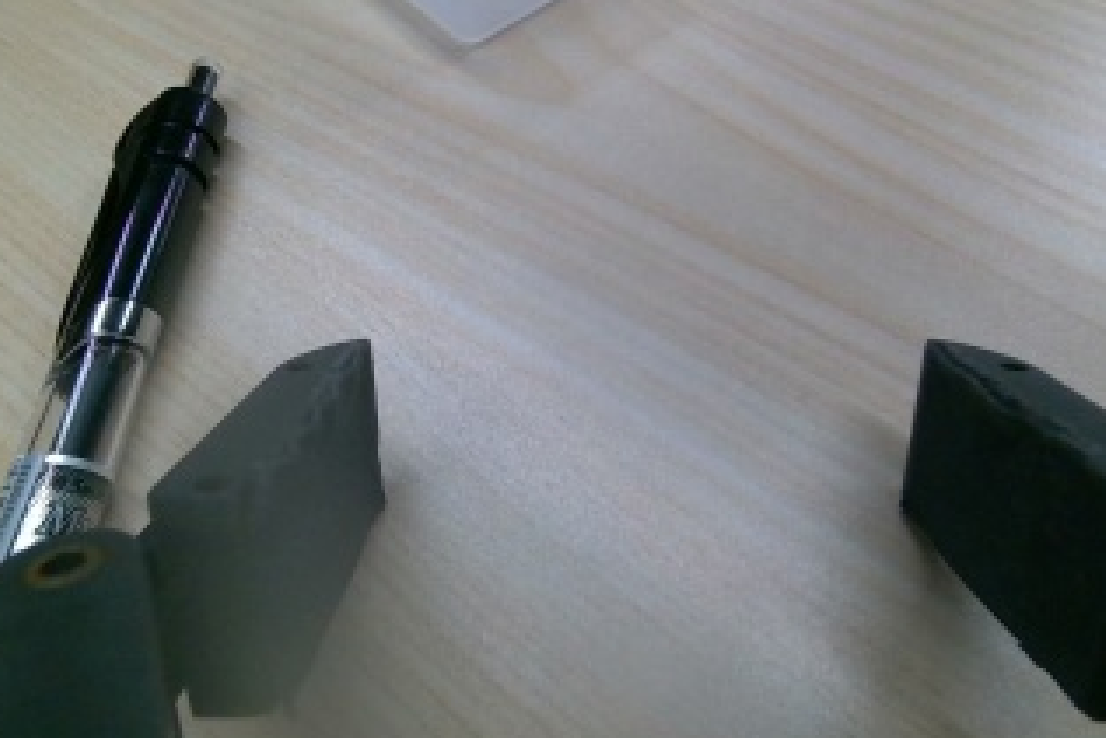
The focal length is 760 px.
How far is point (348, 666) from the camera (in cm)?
9.3
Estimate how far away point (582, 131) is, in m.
0.138
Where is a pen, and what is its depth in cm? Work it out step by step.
Pixel: (127, 281)
Endpoints: (56, 329), (149, 361)
Apparent size = sqrt((149 - 56)**2 + (361 - 329)**2) = 98 px
Actual size ~ 1.4 cm
Depth = focal length * actual size / apparent size = 760 * 1.4 / 98 = 10.9 cm
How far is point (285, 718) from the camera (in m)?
0.091
